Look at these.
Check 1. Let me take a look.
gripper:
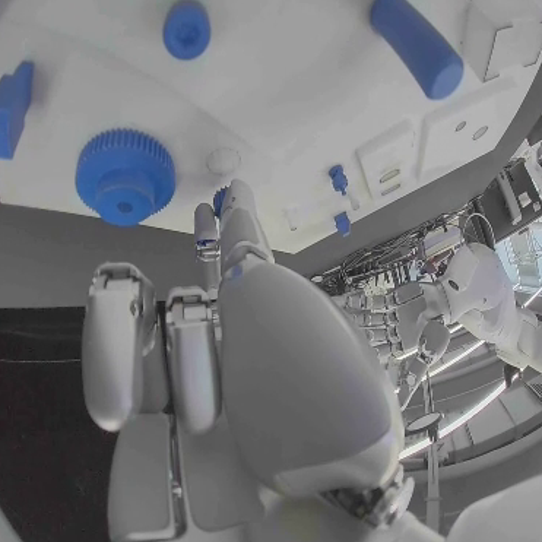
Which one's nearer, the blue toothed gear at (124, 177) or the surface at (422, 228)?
blue toothed gear at (124, 177)

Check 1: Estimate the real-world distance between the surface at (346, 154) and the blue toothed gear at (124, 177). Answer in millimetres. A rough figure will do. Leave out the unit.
158

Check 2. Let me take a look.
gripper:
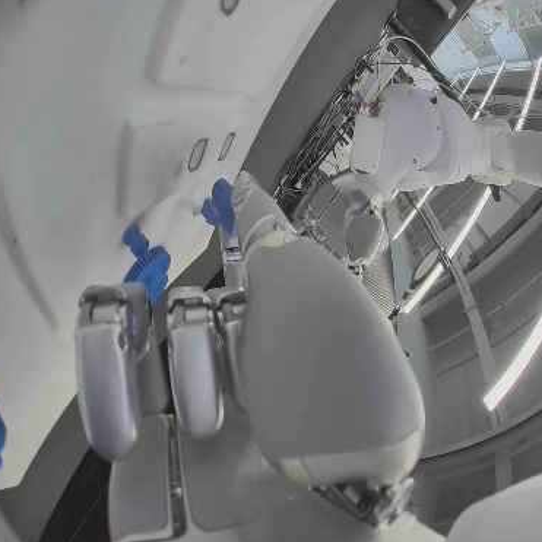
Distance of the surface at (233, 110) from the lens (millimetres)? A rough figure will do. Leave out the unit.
131

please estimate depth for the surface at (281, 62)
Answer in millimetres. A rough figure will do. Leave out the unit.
136

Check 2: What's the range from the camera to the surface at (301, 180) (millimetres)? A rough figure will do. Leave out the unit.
697

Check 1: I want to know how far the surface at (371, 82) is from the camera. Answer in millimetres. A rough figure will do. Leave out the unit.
79

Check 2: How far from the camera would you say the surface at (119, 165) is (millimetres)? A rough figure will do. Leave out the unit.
80

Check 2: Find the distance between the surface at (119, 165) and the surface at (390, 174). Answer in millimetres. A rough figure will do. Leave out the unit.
247

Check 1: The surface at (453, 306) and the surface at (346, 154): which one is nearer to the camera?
surface at (346, 154)

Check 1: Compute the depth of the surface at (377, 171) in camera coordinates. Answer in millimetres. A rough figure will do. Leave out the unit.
164

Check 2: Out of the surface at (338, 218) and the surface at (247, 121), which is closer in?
surface at (247, 121)

